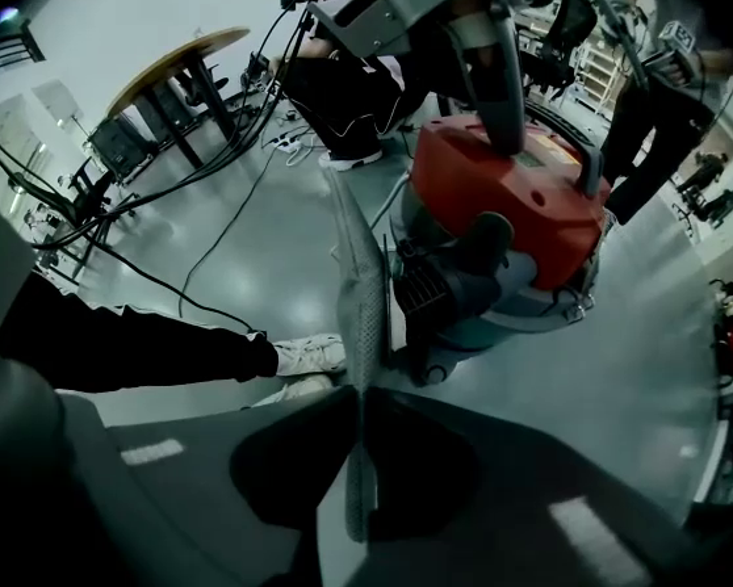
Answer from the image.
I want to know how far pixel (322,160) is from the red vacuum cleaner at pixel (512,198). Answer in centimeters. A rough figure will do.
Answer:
Straight line: 84 cm.
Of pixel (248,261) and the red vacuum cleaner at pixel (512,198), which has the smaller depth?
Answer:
It's the red vacuum cleaner at pixel (512,198).
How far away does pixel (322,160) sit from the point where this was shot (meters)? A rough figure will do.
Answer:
It's roughly 0.72 m from the lens.
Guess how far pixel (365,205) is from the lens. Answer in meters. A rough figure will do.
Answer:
Approximately 0.68 m.
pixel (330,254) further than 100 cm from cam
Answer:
no
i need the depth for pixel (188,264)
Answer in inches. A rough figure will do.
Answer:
I'd say 27 in.
